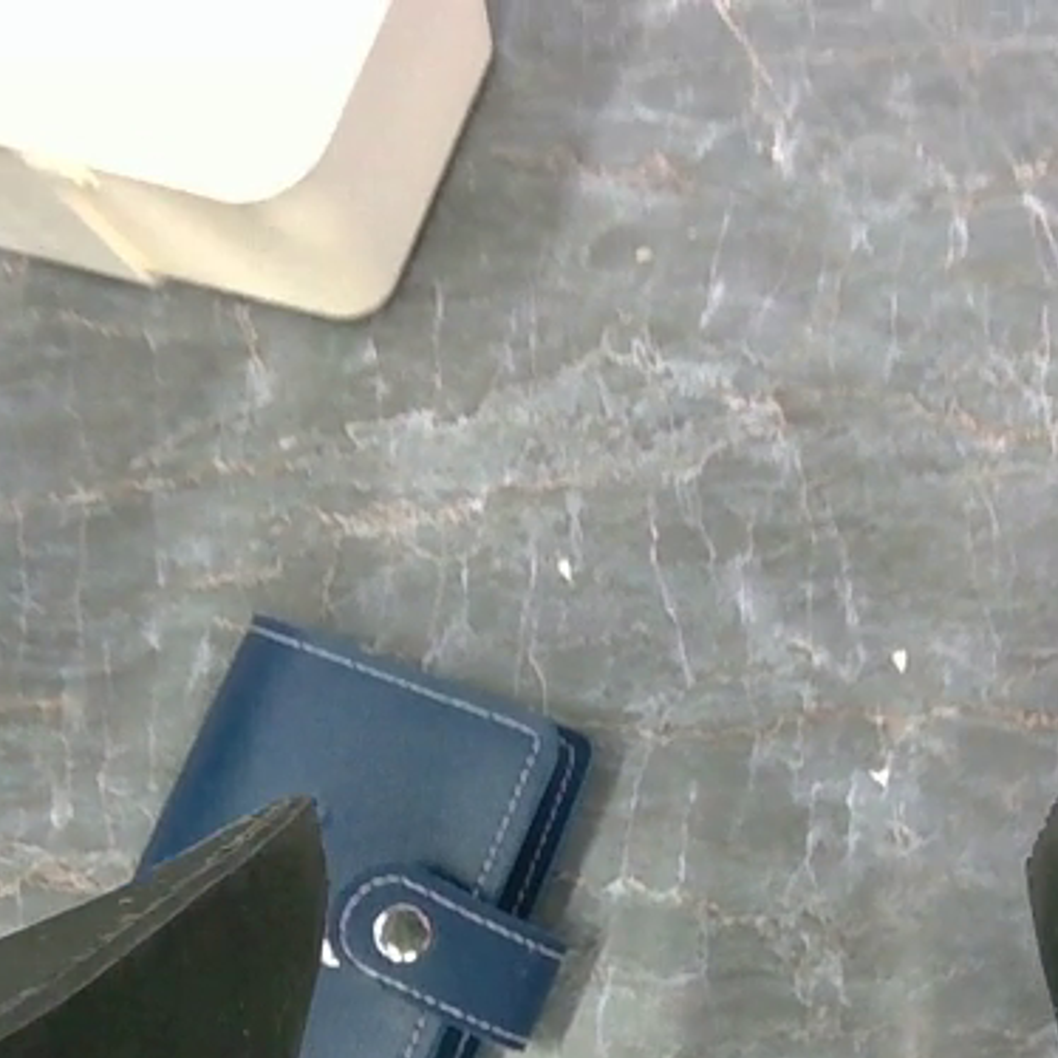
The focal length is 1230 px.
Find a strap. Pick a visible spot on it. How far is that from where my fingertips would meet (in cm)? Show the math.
Where the fingertips would meet: pixel (676, 821), depth: about 15.0 cm
Strap: pixel (468, 960), depth: about 21.6 cm
Ahead = object depth - fingertip depth = 21.6 - 15.0 = 6.6 cm
Right of the fingertips: about -3.8 cm
Down from the fingertips: about 3.2 cm
Straight-line distance = sqrt(ahead^2 + right^2 + down^2) = sqrt(6.6^2 + (-3.8)^2 + 3.2^2) = 8.3 cm
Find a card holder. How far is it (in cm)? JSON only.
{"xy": [442, 776], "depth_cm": 23.2}
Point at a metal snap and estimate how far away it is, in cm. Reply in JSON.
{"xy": [400, 932], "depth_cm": 21.4}
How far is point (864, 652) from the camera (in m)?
0.25
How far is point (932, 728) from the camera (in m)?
0.24
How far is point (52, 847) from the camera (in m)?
0.26
